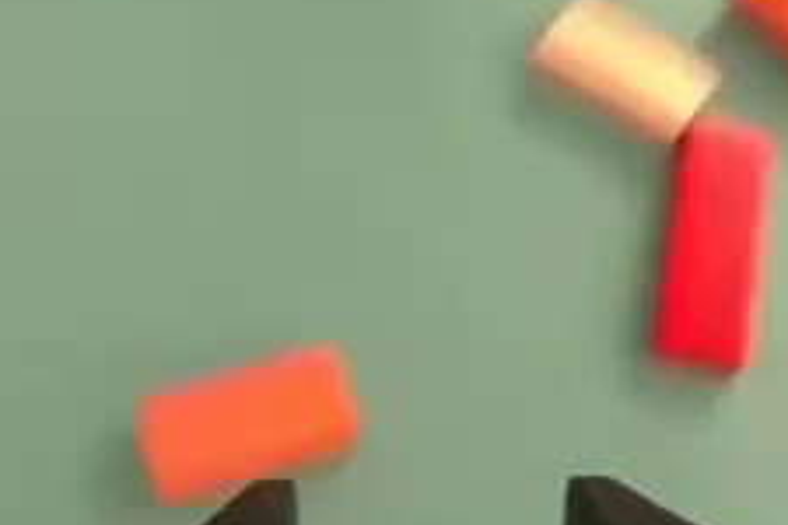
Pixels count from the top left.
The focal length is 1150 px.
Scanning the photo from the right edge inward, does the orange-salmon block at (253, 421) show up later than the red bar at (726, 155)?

Yes

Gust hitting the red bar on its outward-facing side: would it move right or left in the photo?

Left

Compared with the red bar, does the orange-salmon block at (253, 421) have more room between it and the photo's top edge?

Yes

